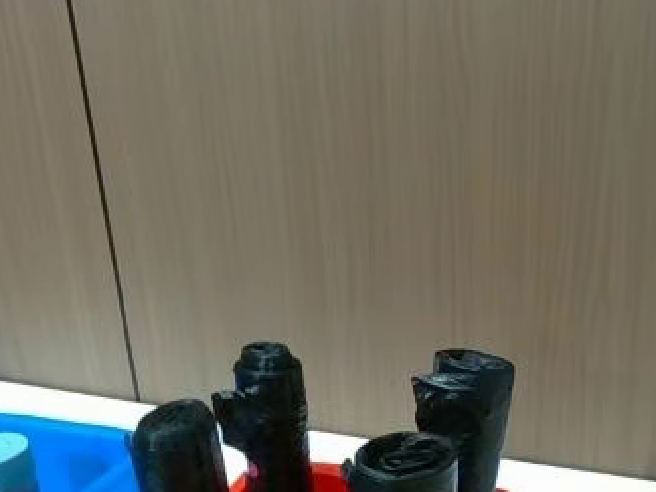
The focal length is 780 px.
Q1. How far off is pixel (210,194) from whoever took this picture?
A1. Pixel (210,194) sits about 68.9cm away.

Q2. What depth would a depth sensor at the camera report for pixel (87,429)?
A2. About 57.9cm.

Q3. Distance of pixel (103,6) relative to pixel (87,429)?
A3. Looks like 34.2cm.

